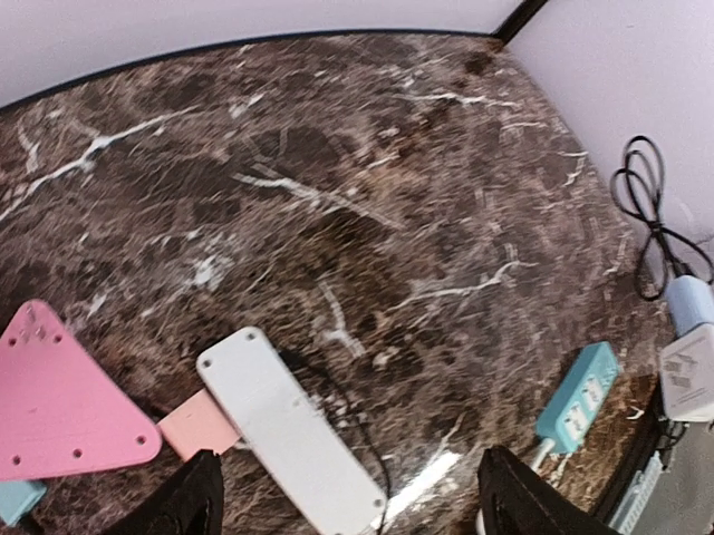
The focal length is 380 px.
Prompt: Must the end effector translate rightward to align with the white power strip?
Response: no

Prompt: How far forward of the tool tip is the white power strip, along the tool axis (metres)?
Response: That'd be 0.107 meters.

